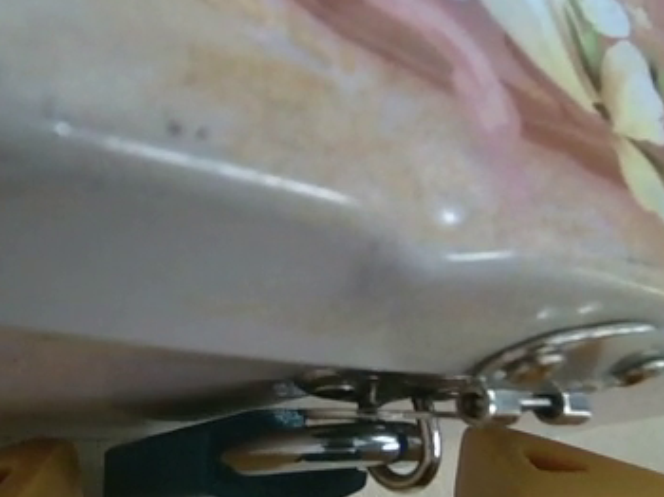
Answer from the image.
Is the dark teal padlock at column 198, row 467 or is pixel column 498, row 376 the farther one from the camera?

the dark teal padlock at column 198, row 467

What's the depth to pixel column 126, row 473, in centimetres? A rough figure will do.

10 cm

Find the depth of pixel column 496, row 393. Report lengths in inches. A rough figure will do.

3 in

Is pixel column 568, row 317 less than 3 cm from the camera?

no

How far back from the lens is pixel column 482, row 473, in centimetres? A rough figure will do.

9 cm

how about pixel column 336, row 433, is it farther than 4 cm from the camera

yes

